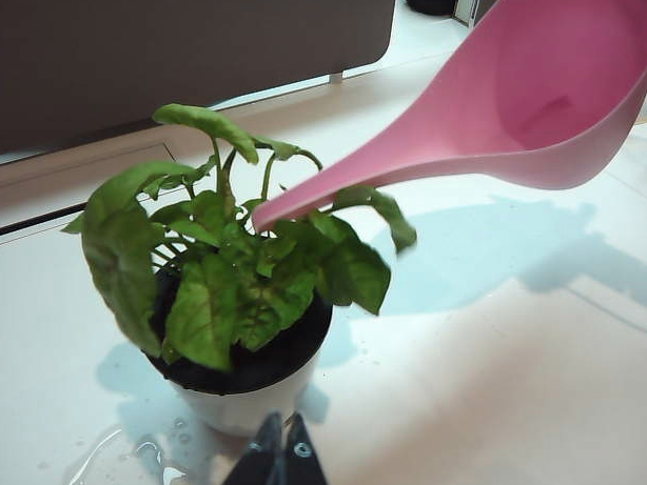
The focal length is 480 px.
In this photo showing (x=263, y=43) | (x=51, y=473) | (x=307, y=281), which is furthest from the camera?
(x=263, y=43)

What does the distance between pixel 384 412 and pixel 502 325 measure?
159 mm

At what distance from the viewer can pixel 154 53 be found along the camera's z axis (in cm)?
62.5

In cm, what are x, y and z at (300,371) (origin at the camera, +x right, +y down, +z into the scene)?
(-1.5, 8.4, 30.9)

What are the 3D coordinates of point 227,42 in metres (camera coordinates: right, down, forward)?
(-0.133, -0.277, 0.665)

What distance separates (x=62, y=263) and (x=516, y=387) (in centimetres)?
47.4

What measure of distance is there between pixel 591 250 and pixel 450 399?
27.8 centimetres

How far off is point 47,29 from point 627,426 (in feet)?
2.342

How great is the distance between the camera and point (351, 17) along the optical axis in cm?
74.2

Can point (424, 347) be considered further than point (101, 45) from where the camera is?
No

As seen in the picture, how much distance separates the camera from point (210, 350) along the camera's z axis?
0.214 metres

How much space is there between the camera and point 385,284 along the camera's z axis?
0.872 ft

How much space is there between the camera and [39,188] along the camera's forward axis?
0.599 meters

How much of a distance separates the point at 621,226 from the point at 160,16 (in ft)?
2.065

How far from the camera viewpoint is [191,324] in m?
0.225

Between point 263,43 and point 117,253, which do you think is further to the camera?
point 263,43

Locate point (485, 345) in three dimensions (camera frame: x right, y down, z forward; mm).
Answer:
(158, 101, 465)

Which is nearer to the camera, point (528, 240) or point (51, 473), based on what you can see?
point (51, 473)

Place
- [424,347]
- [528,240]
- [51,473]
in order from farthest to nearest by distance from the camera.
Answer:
1. [528,240]
2. [424,347]
3. [51,473]

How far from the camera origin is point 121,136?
685 millimetres

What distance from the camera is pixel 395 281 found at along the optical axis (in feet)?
1.700

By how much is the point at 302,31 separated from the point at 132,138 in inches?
11.59

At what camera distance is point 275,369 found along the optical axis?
0.298 metres
